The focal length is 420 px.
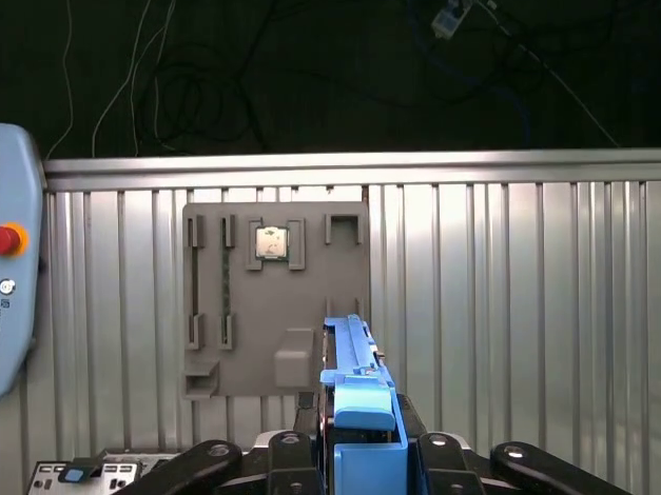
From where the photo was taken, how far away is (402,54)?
1317 millimetres

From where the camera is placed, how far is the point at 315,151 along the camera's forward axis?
4.327 ft

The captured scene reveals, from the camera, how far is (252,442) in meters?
0.471

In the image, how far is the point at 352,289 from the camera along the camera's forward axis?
468mm

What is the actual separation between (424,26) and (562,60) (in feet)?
1.493

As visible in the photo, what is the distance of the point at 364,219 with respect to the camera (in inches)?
18.36

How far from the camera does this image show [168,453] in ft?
1.526

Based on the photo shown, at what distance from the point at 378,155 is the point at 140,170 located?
0.273m

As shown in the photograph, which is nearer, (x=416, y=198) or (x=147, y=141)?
(x=416, y=198)

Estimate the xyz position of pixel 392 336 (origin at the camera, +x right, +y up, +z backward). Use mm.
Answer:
(71, -102, -476)

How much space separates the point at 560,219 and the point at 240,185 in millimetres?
369

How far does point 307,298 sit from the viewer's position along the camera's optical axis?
1.529 feet

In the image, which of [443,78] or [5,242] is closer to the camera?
[5,242]

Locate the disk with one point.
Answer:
[358, 371]

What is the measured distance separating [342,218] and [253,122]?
3.172 feet

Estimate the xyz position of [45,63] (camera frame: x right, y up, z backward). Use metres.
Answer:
(-0.911, 0.589, -1.319)

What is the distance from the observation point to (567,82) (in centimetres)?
132.8
